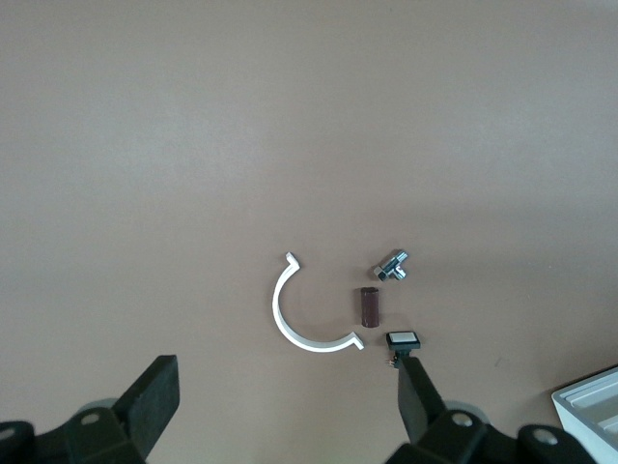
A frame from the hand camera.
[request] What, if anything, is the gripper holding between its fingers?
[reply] Nothing
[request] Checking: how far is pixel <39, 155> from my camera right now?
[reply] Approximately 0.584 m.
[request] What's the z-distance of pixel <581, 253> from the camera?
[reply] Approximately 0.620 m.
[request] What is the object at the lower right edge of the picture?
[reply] It is a white, open container resembling a tray or box, only partly in view.
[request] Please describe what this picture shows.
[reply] Several small parts, including a white curved piece, a dark brown cylinder, a metallic fitting and a small black component, lie on a plain beige surface in front of two black gripper fingers, with part of a white container at the right edge.
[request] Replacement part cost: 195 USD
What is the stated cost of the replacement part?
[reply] 195 USD
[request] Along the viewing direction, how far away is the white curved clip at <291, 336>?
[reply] Approximately 0.619 m.
